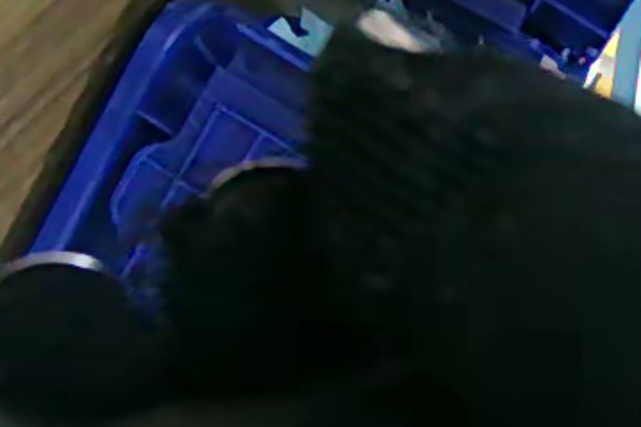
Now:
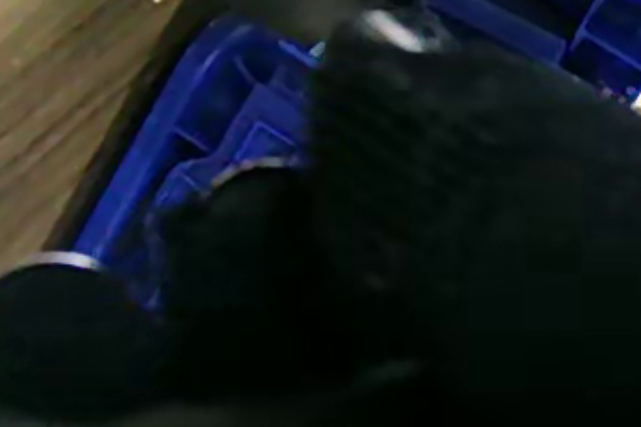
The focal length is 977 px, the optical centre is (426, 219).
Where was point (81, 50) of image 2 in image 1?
[41, 40]
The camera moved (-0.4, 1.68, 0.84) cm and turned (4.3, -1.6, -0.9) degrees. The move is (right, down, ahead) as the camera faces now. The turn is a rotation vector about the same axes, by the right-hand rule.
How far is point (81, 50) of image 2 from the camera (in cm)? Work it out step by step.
Same point in image 1: (41, 40)
Lens distortion: small
Without the rotation = (41, 40) rotated by (-4.3, 1.6, 0.9) degrees = (78, 111)
Parallax in y = 111 − 50 = 61 px
Pixels from centre = 111 − 219 = -108 px
Depth = (focal length × move down − pixels from centre × move ahead) / parallax = (977 × 1.68 − (-108) × 0.84) / 61 = (1641.36 − (-90.72)) / 61 = 1732.08 / 61 = 28.4 cm
